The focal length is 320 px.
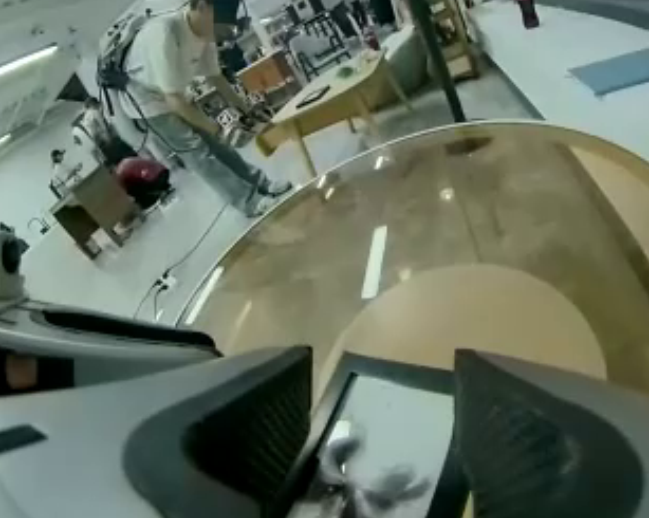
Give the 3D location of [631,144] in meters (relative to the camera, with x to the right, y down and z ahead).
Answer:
(0.426, -0.145, 0.305)

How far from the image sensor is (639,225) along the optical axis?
216 mm

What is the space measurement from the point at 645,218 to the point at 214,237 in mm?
2017

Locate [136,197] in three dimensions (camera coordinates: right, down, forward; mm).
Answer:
(-2244, -647, 3616)

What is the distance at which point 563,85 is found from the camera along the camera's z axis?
48.5cm

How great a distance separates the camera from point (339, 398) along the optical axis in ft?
0.73

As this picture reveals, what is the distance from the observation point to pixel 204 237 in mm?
2060

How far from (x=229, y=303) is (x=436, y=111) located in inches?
66.19

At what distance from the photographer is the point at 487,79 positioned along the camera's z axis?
162.3 cm

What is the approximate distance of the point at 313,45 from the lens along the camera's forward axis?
2870 millimetres

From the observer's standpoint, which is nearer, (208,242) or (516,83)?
(516,83)

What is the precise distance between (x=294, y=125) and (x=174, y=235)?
163.0cm

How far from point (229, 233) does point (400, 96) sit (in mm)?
1341

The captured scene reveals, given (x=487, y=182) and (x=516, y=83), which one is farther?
(x=516, y=83)

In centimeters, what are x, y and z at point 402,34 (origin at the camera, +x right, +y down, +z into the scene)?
(53.4, -165.6, 196.6)

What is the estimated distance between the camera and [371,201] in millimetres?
537

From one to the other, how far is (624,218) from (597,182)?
0.182 feet

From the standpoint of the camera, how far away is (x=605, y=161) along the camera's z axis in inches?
9.88

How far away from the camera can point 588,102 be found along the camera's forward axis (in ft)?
1.34

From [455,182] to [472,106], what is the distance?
53.55 inches

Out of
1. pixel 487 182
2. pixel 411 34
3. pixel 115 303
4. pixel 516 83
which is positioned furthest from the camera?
pixel 115 303

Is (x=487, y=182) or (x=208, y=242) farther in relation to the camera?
(x=208, y=242)

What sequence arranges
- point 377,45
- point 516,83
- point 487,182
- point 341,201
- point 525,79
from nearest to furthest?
1. point 487,182
2. point 341,201
3. point 525,79
4. point 516,83
5. point 377,45
